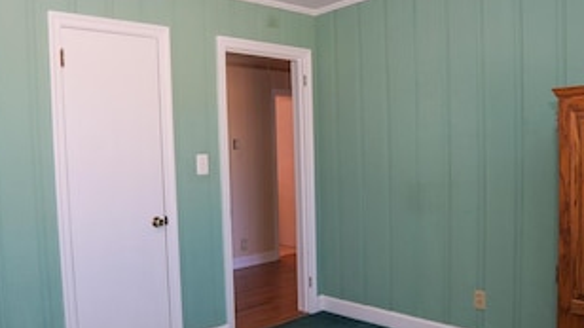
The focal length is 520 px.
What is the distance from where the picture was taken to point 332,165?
4.48 metres

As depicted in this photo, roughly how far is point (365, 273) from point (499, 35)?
6.65 feet

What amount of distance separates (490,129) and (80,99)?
8.62ft

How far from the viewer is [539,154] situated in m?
3.34

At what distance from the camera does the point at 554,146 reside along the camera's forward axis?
3.27 m

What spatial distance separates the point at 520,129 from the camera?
134 inches

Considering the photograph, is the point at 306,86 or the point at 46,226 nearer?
the point at 46,226

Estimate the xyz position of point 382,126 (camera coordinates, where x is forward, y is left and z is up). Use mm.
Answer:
(4124, -680, 285)

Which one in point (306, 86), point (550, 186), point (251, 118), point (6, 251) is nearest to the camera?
point (6, 251)

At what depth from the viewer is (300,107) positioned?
4.48m

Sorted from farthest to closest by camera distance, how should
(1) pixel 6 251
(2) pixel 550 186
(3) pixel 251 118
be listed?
(3) pixel 251 118
(2) pixel 550 186
(1) pixel 6 251

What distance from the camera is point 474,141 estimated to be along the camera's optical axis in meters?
3.62

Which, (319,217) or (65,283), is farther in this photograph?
(319,217)

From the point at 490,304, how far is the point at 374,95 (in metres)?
1.73

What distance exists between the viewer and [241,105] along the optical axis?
636cm

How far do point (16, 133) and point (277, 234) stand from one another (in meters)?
4.33

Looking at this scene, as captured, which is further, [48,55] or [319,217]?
[319,217]

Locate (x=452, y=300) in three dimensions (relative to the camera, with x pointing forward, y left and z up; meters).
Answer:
(3.76, -1.12, -0.98)

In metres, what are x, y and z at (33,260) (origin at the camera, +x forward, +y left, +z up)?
(2.89, 1.51, -0.57)

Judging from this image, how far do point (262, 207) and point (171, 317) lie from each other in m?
3.15

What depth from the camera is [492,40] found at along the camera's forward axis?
139 inches

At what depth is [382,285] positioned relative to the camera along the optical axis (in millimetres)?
4162

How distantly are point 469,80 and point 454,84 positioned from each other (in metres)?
0.11
